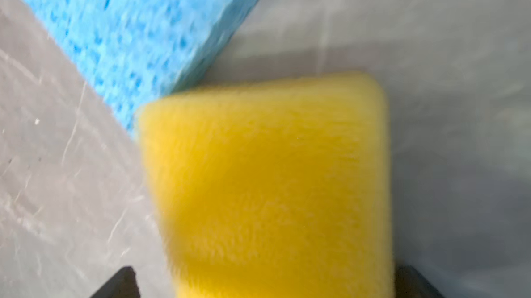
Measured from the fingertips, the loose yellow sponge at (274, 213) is 0.030m away.
